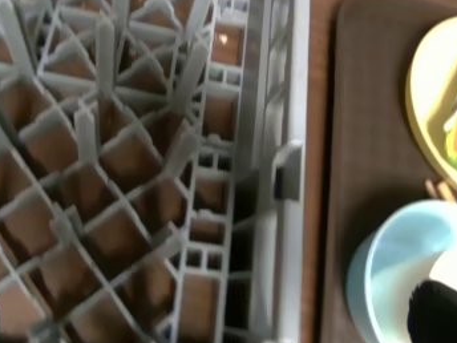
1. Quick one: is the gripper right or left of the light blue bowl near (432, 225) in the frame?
Left.
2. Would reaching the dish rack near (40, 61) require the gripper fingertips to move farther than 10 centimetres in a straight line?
Yes.
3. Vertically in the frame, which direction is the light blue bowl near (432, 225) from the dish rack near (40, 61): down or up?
Down.
